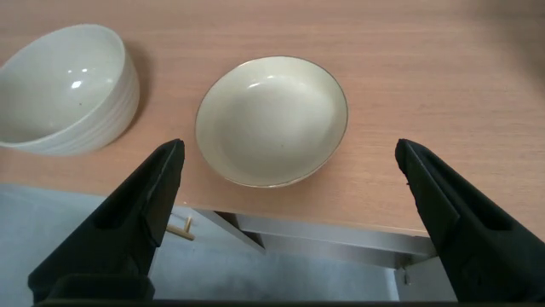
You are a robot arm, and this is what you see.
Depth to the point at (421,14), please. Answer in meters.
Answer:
Around 0.306 m
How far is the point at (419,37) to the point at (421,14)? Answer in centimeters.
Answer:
Around 3.6 cm
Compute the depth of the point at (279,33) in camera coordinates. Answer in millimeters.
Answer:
Around 334 mm
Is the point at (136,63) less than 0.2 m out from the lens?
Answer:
No
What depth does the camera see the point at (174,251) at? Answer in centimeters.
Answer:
Around 102.5 cm
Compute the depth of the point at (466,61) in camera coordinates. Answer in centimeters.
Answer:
Around 26.8 cm
